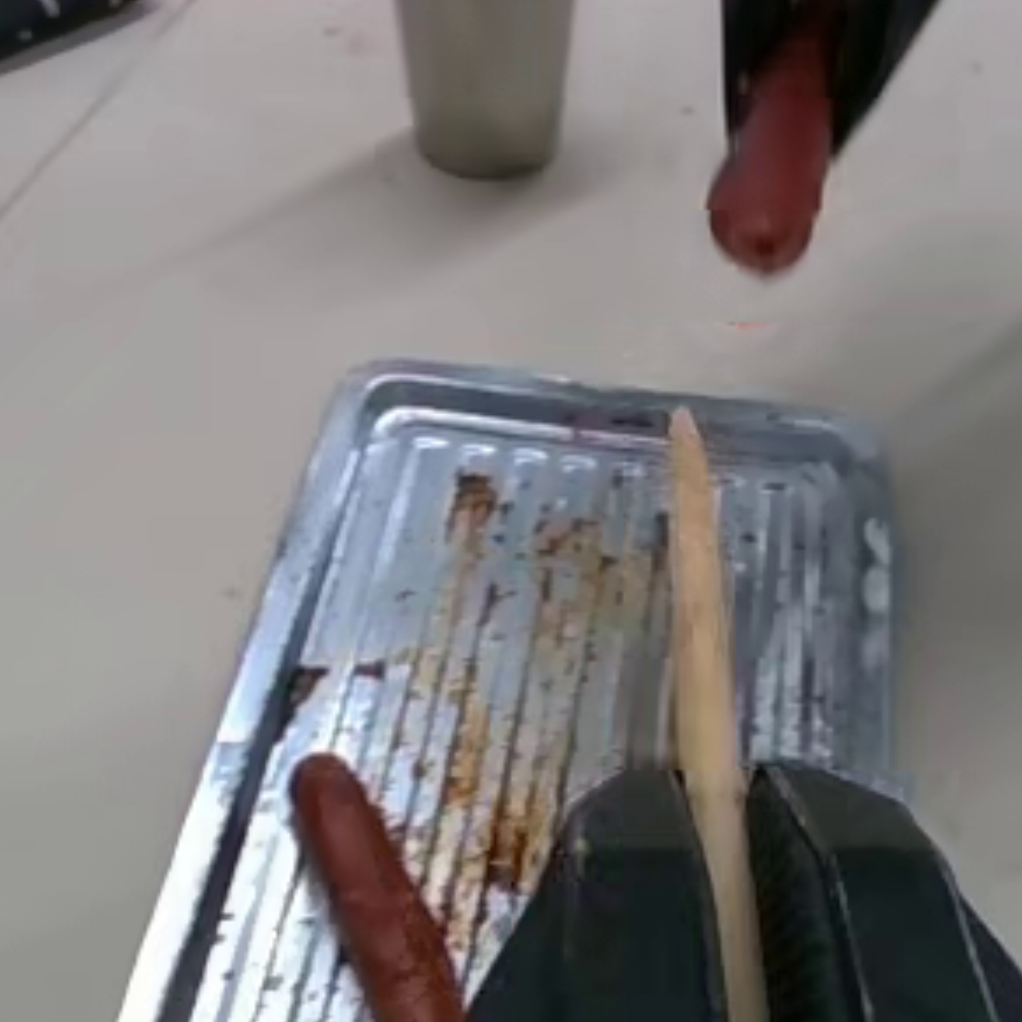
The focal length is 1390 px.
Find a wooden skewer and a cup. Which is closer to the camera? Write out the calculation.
Wooden skewer: at (698, 719), depth ≈ 10.3 cm
Cup: at (481, 12), depth ≈ 37.6 cm
Depths: 10.3 < 37.6
Closer: wooden skewer
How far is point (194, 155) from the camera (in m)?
0.42
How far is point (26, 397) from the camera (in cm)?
35.1
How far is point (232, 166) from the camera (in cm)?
42.1
